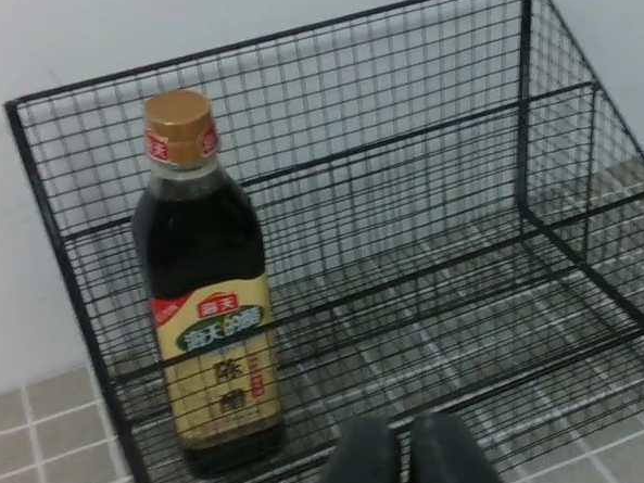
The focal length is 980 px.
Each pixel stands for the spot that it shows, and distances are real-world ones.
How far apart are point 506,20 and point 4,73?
343 mm

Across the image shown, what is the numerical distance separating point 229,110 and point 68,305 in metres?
0.181

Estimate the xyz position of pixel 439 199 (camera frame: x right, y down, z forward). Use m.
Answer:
(0.093, -0.033, 0.769)

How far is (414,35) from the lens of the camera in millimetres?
680

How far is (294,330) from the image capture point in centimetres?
71.4

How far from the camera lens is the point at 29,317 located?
695 millimetres

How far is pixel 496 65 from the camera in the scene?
720 millimetres

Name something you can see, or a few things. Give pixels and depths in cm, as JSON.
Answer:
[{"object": "rack", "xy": [616, 274], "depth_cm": 72.9}]

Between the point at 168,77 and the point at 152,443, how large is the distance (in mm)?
233

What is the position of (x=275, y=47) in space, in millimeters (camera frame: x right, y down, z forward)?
(-30, -127, 644)

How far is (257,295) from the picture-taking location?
54.7cm

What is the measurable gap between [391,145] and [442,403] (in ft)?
0.658

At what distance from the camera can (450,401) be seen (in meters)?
0.642

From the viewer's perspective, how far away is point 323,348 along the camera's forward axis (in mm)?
689

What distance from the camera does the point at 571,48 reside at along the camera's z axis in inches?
28.51
